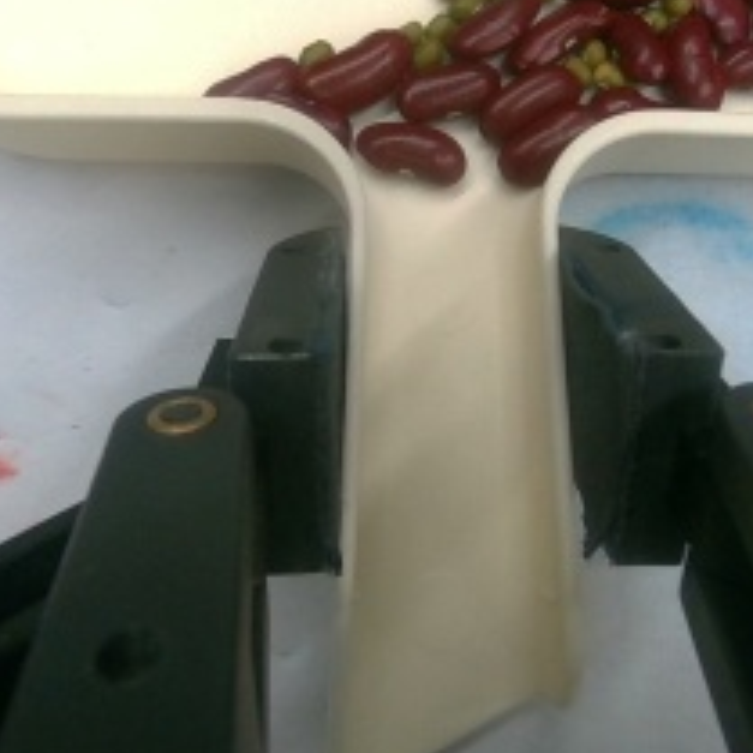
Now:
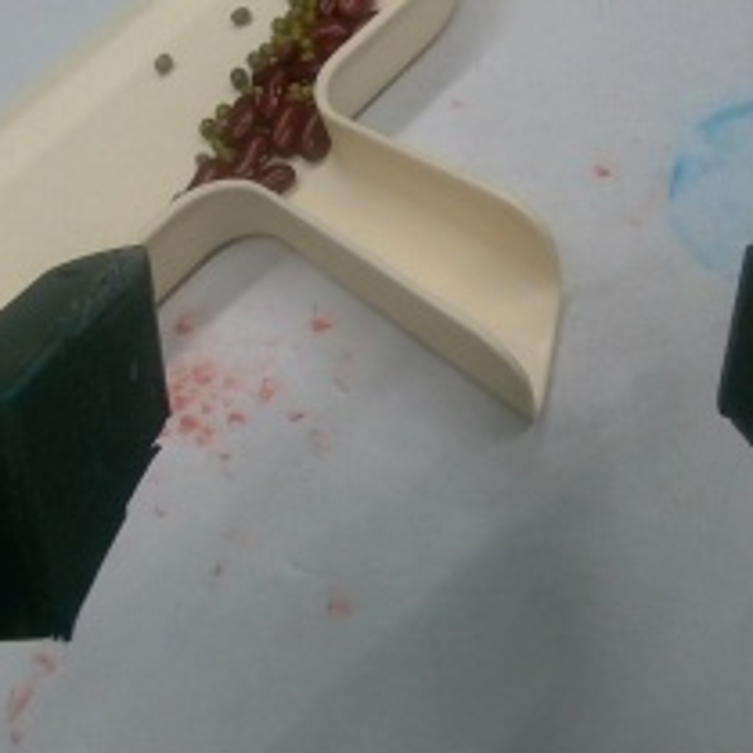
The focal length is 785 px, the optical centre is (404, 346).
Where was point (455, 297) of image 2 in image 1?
hidden
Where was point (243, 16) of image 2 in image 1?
out of view
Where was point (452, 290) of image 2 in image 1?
hidden
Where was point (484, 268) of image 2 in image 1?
hidden
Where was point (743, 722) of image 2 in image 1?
out of view
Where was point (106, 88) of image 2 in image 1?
out of view
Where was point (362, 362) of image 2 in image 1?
hidden
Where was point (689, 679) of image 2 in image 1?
out of view
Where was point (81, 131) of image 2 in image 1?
out of view
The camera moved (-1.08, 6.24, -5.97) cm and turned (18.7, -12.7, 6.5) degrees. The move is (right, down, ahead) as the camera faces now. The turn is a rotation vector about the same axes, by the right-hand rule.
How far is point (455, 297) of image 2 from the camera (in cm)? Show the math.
Same point in image 1: hidden, so can't triangulate
Depth ≈ 16.1 cm
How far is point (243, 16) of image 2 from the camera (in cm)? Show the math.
Same point in image 1: out of view, so can't triangulate
Depth ≈ 22.1 cm
